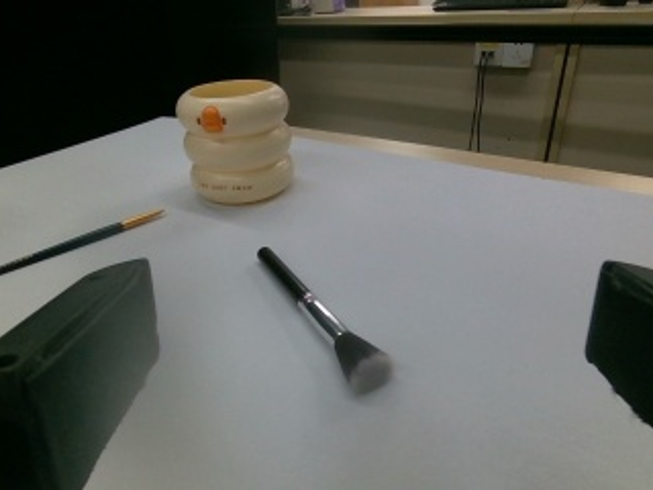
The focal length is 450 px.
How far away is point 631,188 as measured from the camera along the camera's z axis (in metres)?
0.441

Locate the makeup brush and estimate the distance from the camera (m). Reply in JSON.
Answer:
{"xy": [321, 319], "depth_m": 0.255}

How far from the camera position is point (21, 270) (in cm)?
34.1

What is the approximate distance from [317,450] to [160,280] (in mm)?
181

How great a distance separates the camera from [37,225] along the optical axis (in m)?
0.407

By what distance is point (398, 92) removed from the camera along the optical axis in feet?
5.111

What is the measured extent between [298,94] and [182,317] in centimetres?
161.5

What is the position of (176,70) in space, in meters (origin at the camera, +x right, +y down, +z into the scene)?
(-0.375, -0.437, 1.108)

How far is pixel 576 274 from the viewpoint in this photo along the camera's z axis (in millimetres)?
293

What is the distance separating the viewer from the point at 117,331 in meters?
0.074

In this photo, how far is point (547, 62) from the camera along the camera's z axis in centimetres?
130.6

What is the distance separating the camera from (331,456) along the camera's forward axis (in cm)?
19.2

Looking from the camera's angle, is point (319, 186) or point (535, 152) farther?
point (535, 152)

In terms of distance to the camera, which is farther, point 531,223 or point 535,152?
point 535,152

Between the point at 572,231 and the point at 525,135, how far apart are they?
1233 mm

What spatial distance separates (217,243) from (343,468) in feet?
0.713

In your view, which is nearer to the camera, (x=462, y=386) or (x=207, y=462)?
(x=207, y=462)

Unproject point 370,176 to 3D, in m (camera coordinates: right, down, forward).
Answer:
(0.046, -0.071, 0.461)
